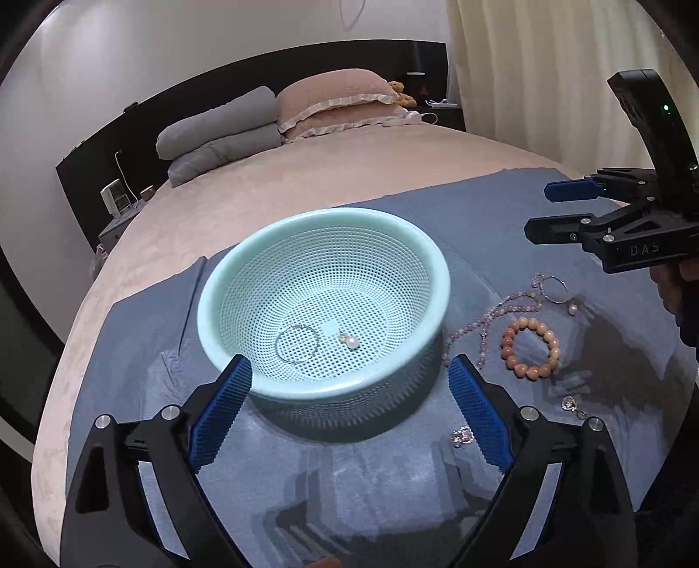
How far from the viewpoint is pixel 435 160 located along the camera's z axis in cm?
61.9

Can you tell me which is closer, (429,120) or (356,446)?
(356,446)

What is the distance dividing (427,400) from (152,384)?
297 millimetres

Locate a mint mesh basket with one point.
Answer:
(323, 215)

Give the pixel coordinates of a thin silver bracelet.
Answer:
(279,345)

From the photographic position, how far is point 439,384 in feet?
0.68

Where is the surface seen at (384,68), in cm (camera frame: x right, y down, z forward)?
(23.5, -140.5, 132.2)

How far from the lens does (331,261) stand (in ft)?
1.00

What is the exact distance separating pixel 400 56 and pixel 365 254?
1.83 meters

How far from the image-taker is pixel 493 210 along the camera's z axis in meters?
0.39

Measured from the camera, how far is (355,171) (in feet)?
2.02

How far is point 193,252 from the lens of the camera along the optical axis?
1.492 feet

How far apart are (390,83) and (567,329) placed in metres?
1.79

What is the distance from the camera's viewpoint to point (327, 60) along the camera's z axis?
1203 millimetres

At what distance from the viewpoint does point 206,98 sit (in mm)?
1114

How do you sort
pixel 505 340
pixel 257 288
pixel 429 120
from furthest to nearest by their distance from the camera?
pixel 429 120 → pixel 257 288 → pixel 505 340

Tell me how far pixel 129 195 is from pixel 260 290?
5.316 feet

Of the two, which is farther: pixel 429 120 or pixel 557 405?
pixel 429 120

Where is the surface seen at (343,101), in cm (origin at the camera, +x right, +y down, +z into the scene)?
(-2.5, -89.8, 109.9)

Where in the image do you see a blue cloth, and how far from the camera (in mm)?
(480, 227), 362 mm
